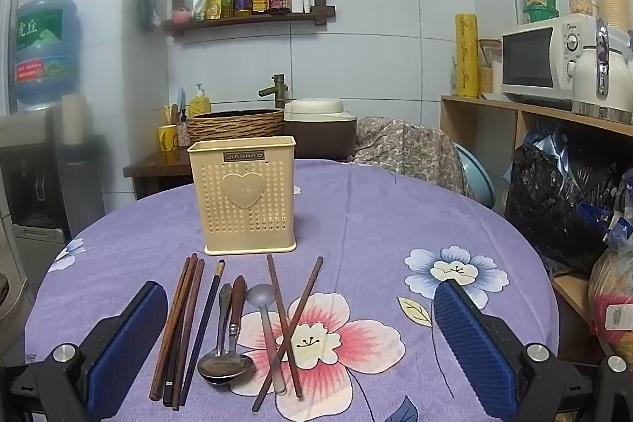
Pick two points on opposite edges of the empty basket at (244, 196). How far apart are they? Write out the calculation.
Real span ≈ 13.0 cm
Edge pixels: (197, 198), (292, 193)
Span in pixels = √((292 − 197)² + (198 − 193)²) = 95 px
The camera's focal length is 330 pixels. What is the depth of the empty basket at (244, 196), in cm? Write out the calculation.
Depth = focal length × real span / span in pixels = 330 × 13.0 / 95 = 45.2 cm
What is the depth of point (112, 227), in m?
0.550
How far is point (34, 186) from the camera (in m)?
0.901
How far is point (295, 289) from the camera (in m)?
0.379
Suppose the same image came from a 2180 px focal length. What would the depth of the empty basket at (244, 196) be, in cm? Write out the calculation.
Depth = focal length × real span / span in pixels = 2180 × 13.0 / 95 = 298.3 cm
